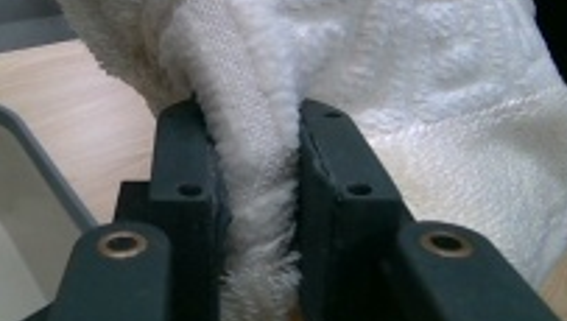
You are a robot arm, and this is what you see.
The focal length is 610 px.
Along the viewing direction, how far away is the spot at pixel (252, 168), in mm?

roughly 93 mm

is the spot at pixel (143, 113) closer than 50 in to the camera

yep

